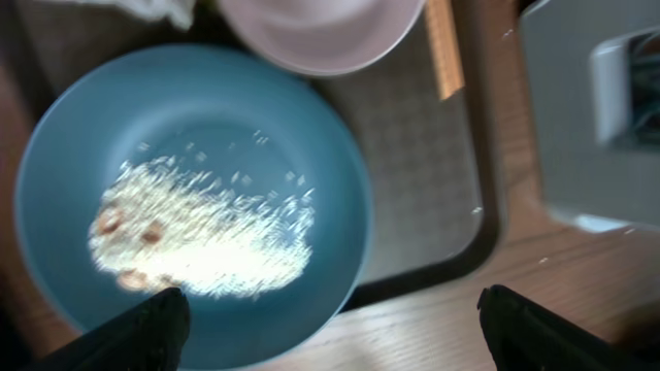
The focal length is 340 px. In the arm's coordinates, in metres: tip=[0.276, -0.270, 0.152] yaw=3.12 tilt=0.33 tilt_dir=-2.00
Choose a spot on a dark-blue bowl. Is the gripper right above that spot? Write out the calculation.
Dark-blue bowl: pixel (175, 96)
Spot straight below the gripper: (302, 199)
Gap right in the picture ≈ -0.085 m
Gap up in the picture ≈ 0.071 m
Picture right, in the arm's axes = (cos(yaw), sin(yaw)) = (cos(3.12), sin(3.12)) = (-1.000, 0.022)
Picture up, in the arm's axes = (-sin(yaw), cos(yaw)) = (-0.022, -1.000)
Move = gap right × picture right + gap up × picture up = -0.085 × (-1.000, 0.022) + 0.071 × (-0.022, -1.000) = (0.083, -0.073) m
Goal = tip + move = (0.276, -0.270) + (0.083, -0.073) = (0.359, -0.343) m
Length of the move = √(0.083² + (-0.073)²) = 0.111 m
Lined up (within 0.02 m)? 0.111 ≥ 0.02, so no
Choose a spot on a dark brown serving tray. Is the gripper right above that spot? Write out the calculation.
Dark brown serving tray: pixel (425, 138)
Spot straight below the gripper: (302, 199)
Gap right in the picture ≈ 0.091 m
Gap up in the picture ≈ 0.045 m
Picture right, in the arm's axes = (cos(yaw), sin(yaw)) = (cos(3.12), sin(3.12)) = (-1.000, 0.022)
Picture up, in the arm's axes = (-sin(yaw), cos(yaw)) = (-0.022, -1.000)
Move = gap right × picture right + gap up × picture up = 0.091 × (-1.000, 0.022) + 0.045 × (-0.022, -1.000) = (-0.092, -0.043) m
Goal = tip + move = (0.276, -0.270) + (-0.092, -0.043) = (0.184, -0.313) m
Length of the move = √((-0.092)² + (-0.043)²) = 0.102 m
Lined up (within 0.02 m)? 0.102 ≥ 0.02, so no
